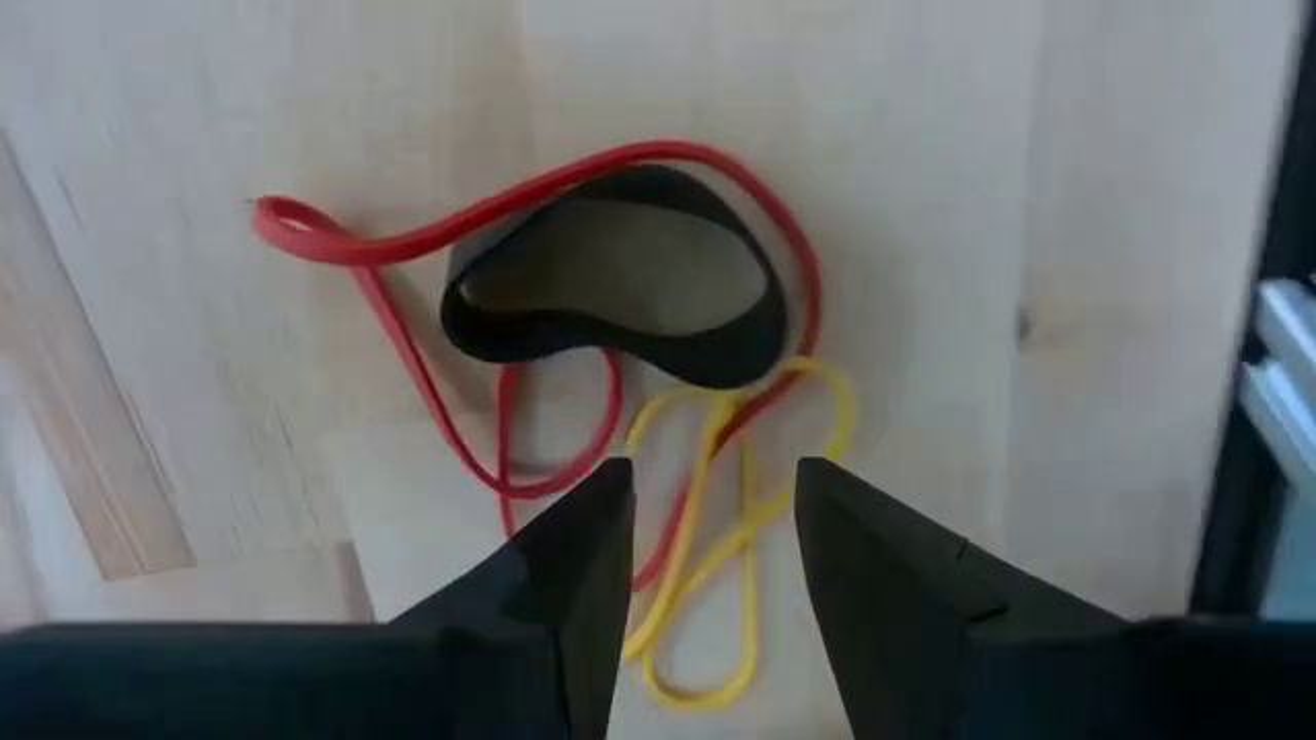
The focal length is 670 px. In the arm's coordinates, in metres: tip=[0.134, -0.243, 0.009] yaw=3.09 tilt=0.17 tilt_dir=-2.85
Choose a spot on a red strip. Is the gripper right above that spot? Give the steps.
Red strip: at (295, 227)
Going straight down, the gripper lands at: (698, 445)
Gap right in the image ~ -0.064 m
Gap up in the image ~ 0.043 m
Image right, in the arm's axes = (cos(yaw), sin(yaw)) = (cos(3.09), sin(3.09)) = (-0.999, 0.052)
Image up, in the arm's axes = (-sin(yaw), cos(yaw)) = (-0.052, -0.999)
Move = gap right * image right + gap up * image up = -0.064 * (-0.999, 0.052) + 0.043 * (-0.052, -0.999) = (0.062, -0.046) m
Target = tip + move = (0.134, -0.243) + (0.062, -0.046) = (0.196, -0.289) m
Distance to move = sqrt(0.062**2 + (-0.046)**2) = 0.077 m
Lined up (within 0.02 m)? 0.077 >= 0.02, so no
